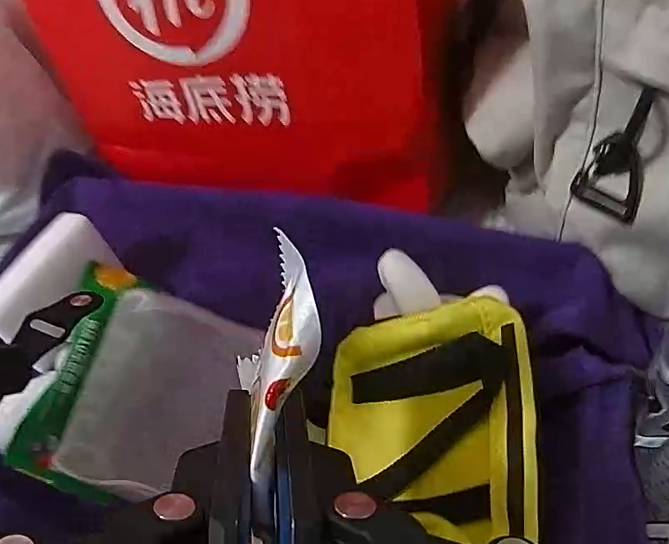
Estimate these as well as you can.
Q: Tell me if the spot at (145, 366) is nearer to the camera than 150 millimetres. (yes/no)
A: No
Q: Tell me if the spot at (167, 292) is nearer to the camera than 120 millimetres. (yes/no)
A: No
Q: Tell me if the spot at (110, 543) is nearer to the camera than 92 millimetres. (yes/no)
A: Yes
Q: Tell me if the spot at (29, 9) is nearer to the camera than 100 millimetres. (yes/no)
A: No
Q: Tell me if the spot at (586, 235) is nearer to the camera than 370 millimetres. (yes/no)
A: Yes
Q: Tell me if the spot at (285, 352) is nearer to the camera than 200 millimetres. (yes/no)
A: Yes
